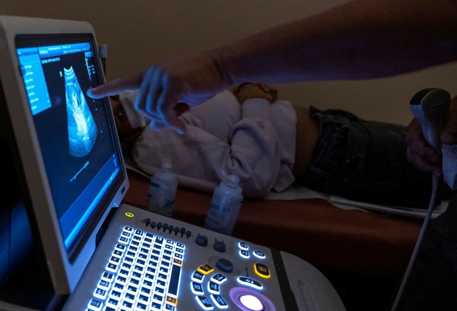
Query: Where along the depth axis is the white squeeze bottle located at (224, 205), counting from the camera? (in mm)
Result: Roughly 1417 millimetres
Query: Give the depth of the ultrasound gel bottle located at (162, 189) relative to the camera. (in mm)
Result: Roughly 1430 millimetres
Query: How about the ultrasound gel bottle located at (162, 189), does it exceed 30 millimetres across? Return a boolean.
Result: True
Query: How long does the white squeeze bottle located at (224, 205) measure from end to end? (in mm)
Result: Roughly 165 millimetres
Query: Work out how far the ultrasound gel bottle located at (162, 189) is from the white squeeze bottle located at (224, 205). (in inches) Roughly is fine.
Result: Roughly 7 inches
